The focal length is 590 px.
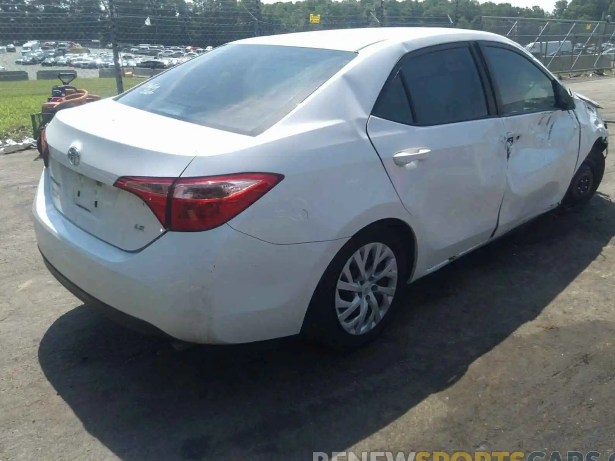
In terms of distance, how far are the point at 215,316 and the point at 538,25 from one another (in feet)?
68.8

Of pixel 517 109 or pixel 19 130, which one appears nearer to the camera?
pixel 517 109

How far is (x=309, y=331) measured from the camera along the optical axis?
310cm

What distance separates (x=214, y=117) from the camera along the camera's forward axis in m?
3.07

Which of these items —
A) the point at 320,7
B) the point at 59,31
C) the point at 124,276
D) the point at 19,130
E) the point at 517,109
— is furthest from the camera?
the point at 320,7

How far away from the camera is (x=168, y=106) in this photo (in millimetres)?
3352

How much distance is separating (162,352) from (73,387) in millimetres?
503

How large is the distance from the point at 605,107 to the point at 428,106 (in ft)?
38.7

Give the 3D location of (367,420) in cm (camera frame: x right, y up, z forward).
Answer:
(29, -91, 286)

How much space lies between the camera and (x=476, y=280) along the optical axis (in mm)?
4360

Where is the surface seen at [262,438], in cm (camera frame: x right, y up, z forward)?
(-20, -95, 274)

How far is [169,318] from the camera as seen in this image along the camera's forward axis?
2.68 meters

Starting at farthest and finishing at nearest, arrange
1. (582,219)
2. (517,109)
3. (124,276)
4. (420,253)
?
(582,219) > (517,109) > (420,253) > (124,276)

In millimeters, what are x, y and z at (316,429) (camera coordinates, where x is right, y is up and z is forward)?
(44, -930, 2798)

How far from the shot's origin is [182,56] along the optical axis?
1294cm

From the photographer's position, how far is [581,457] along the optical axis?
8.65 feet

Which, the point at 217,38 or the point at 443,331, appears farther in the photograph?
the point at 217,38

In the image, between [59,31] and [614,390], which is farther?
[59,31]

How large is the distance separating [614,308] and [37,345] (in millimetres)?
3623

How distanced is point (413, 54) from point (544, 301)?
1.88 meters

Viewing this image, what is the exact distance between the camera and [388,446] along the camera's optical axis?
2.70m

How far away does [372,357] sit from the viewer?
337cm

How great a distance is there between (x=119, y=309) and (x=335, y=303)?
107 centimetres
